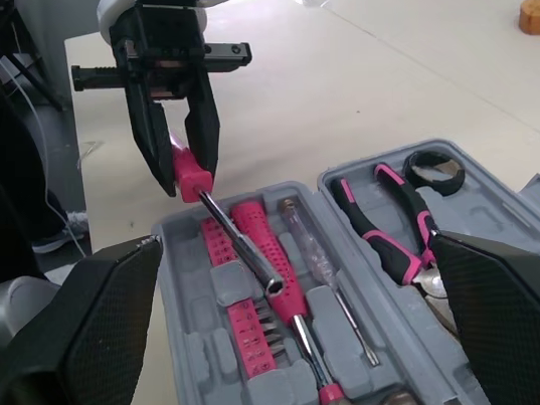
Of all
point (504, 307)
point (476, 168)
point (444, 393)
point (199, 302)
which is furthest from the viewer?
point (476, 168)

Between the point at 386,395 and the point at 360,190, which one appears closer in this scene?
the point at 386,395

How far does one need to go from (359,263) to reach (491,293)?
0.17 m

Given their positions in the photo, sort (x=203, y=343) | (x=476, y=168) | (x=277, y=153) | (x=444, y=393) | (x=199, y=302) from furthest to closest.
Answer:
1. (x=277, y=153)
2. (x=476, y=168)
3. (x=199, y=302)
4. (x=203, y=343)
5. (x=444, y=393)

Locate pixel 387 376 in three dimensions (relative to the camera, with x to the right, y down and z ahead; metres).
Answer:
(0.060, 0.089, 0.203)

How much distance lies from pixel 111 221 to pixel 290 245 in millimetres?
152

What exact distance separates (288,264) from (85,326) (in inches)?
7.93

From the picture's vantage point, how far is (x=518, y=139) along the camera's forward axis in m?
0.36

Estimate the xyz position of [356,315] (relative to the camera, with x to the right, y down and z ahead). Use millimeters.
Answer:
(49, 65, 229)

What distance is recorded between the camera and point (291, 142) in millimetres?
381

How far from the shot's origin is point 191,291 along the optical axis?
0.25 metres

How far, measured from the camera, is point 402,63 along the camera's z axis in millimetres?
479

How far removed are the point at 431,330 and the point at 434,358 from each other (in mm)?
16

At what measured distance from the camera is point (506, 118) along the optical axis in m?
0.38

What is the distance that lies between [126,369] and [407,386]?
168 mm

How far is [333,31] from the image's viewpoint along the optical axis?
0.56 metres

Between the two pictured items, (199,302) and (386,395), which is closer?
(386,395)

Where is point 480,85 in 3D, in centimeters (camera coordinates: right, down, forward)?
(22.2, -12.3, 42.9)

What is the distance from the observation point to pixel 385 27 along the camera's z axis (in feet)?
1.84

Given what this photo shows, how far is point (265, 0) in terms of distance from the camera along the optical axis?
0.68 meters

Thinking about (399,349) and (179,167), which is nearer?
(399,349)

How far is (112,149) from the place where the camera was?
0.40 m

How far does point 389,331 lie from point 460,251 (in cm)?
14.2
